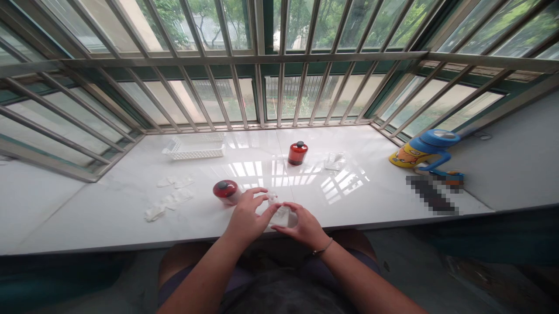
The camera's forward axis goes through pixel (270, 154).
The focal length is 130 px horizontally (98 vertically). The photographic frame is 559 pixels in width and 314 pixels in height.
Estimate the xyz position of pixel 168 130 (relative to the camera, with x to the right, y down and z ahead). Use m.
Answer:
(-0.616, -0.195, 0.811)

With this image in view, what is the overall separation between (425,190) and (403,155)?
210mm

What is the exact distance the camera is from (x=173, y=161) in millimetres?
643

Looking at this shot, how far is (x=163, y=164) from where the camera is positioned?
63.2 cm

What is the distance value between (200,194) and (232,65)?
670mm

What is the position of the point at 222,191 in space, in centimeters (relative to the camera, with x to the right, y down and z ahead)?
(-14.0, 14.0, 39.1)

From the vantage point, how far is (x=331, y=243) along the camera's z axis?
1.133ft

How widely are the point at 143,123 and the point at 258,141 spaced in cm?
71.2

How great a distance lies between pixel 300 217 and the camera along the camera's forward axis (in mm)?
360

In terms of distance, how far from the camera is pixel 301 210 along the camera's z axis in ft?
1.212

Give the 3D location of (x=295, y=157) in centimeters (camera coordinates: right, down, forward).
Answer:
(10.4, 1.5, 57.1)

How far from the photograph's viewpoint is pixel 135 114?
725mm

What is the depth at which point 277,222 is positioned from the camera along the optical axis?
37.8 cm

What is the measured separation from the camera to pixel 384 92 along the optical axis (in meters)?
0.738

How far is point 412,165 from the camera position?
1.866 ft
